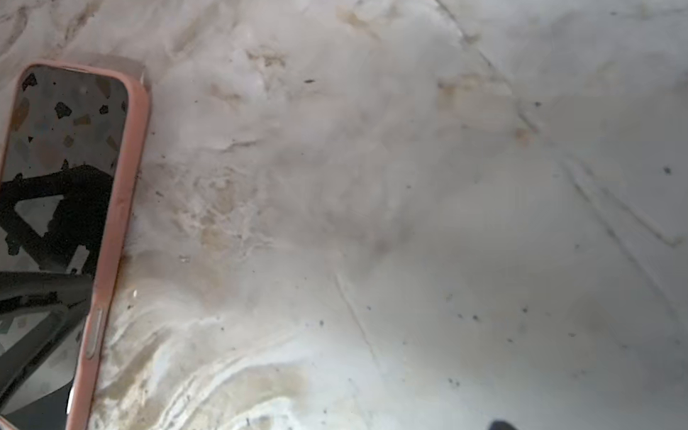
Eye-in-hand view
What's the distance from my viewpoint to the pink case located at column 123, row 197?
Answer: 18.0 cm
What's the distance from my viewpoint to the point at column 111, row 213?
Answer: 17.8 cm
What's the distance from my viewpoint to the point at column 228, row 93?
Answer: 17.1 cm
